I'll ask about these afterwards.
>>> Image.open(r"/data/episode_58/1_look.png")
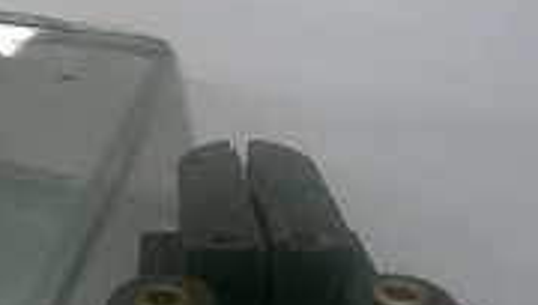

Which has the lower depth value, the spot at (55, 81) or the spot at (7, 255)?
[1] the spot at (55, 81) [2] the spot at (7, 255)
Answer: 2
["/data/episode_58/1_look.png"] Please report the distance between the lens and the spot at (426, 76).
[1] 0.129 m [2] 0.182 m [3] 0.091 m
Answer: 2
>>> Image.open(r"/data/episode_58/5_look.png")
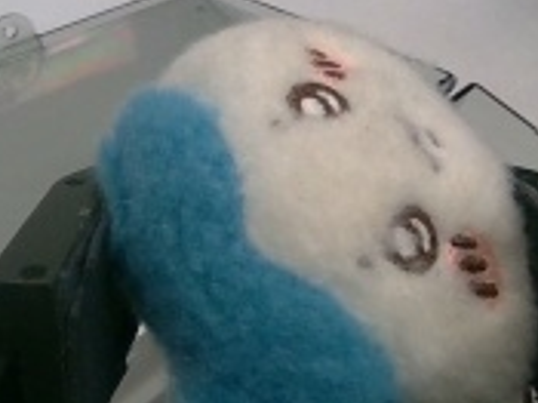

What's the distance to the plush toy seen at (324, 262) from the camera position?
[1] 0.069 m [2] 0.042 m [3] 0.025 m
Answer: 1
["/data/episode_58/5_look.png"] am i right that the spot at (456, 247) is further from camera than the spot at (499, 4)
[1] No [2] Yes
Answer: 1
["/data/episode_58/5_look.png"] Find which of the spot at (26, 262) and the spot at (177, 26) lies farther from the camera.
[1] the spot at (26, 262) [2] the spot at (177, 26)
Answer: 2
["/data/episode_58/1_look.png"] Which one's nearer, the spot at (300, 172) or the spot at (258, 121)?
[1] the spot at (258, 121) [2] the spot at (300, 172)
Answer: 2
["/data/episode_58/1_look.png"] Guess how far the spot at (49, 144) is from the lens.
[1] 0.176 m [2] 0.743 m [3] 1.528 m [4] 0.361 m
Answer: 1
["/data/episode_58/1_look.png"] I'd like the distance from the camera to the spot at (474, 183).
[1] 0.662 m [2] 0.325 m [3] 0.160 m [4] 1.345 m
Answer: 3
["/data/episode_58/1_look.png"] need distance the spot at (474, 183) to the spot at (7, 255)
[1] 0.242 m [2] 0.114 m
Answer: 2
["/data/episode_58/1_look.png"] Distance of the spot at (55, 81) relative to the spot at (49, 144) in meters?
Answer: 0.024 m
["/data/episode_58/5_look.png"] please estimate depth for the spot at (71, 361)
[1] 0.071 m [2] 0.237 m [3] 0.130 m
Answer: 1
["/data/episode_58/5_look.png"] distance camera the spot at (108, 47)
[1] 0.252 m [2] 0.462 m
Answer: 1
